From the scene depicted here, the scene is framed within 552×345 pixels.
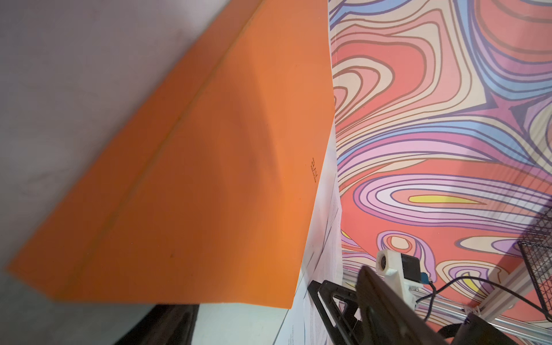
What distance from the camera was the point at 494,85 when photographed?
317 millimetres

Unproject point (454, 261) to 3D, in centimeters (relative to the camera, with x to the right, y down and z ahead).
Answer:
(53.2, 26.0, 57.7)

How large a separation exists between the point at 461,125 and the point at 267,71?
16.65 inches

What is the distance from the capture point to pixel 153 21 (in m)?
0.071

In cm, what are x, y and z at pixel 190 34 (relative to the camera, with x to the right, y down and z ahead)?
(-3.8, -5.5, 8.5)

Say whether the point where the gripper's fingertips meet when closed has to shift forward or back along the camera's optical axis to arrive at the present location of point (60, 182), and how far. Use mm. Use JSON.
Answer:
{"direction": "back", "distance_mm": 43}

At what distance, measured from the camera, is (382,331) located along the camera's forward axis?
0.223ft

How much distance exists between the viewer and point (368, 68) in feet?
1.193

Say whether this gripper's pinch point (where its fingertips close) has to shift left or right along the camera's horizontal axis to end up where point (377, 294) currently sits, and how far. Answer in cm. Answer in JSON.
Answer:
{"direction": "right", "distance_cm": 3.9}

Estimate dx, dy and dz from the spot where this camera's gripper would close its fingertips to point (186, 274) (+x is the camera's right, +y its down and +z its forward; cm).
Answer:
(-4.0, -0.6, -0.8)

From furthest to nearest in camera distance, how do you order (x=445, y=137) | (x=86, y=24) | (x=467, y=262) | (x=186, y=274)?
(x=467, y=262) > (x=445, y=137) > (x=186, y=274) > (x=86, y=24)

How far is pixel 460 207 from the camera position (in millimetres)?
468

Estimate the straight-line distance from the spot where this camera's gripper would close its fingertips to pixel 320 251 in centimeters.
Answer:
30.3

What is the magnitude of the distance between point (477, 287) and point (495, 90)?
2.017ft

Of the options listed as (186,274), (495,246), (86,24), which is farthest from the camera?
(495,246)

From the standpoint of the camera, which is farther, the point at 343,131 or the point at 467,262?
the point at 467,262

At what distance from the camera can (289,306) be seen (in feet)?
0.735

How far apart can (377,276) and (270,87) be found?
12.8 centimetres

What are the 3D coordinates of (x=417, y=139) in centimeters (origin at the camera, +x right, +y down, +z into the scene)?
(29.9, -5.9, 41.1)

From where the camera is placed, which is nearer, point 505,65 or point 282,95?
point 282,95

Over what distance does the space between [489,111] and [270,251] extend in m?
0.448

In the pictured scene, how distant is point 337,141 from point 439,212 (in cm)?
31.8

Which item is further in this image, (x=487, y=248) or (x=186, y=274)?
(x=487, y=248)

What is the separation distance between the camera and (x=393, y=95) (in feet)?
1.239

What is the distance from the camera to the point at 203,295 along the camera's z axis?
98 mm

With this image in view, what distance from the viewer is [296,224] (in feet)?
0.728

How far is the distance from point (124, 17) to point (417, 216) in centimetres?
66.0
